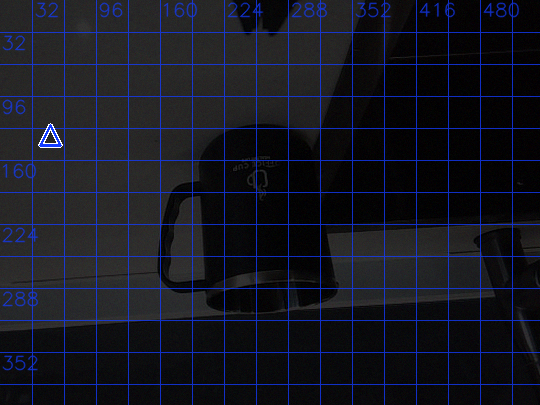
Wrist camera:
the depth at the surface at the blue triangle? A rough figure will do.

0.32 m.

